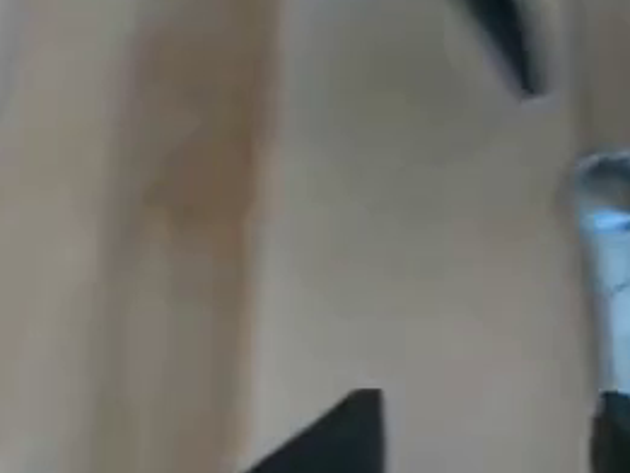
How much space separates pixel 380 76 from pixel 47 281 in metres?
0.084

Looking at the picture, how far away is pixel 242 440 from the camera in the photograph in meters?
0.144

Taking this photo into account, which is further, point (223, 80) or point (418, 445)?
point (223, 80)

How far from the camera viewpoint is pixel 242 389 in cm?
14.8

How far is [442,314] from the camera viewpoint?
154mm

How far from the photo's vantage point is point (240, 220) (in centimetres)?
16.5

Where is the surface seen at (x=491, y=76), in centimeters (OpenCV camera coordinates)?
(4.1, -3.7, 18.2)

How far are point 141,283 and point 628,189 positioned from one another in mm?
105

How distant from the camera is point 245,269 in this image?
0.160 meters

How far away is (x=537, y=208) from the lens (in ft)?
0.541

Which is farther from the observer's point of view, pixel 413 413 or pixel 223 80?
pixel 223 80

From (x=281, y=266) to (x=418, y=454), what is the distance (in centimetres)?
4.7

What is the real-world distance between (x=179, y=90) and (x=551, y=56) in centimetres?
8.7

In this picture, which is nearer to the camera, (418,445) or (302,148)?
(418,445)

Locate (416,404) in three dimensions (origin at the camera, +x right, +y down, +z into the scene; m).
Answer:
(0.019, 0.032, 0.146)

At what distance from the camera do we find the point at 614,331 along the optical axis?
0.497 feet

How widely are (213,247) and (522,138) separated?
2.84 inches

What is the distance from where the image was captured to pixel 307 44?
186 millimetres

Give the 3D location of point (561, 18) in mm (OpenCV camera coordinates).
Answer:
(61, -54, 189)

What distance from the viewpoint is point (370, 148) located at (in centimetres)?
17.3
